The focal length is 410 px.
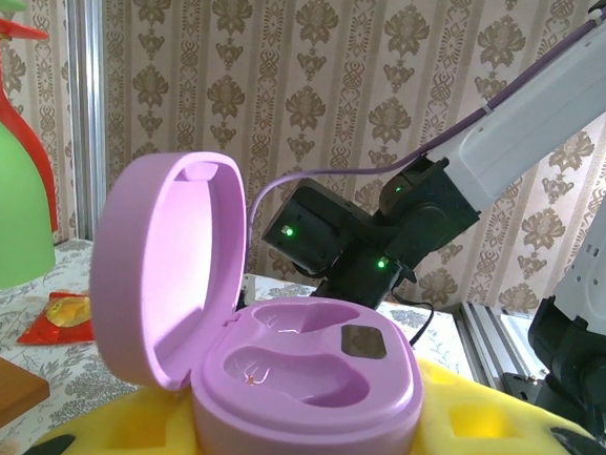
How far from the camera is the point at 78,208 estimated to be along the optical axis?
78.8 cm

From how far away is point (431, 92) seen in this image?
649 mm

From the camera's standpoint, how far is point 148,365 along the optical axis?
0.069 meters

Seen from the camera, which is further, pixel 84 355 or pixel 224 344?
pixel 84 355

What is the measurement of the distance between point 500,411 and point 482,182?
28.6cm

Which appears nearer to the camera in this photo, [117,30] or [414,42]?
[414,42]

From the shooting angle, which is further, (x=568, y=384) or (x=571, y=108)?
(x=568, y=384)

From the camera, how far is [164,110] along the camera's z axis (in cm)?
73.7

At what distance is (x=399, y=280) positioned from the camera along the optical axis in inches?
14.61

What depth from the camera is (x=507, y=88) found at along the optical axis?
33.4 centimetres

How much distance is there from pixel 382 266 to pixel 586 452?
297 millimetres

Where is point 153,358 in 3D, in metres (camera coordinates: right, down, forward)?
(-0.026, 0.023, 0.070)

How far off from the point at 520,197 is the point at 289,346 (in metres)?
0.684

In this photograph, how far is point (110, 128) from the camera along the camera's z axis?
2.516 feet

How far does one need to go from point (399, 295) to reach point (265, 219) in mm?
285

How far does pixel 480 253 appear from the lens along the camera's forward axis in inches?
27.62

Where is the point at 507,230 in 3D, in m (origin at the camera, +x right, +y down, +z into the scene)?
(0.343, 0.005, 0.682)
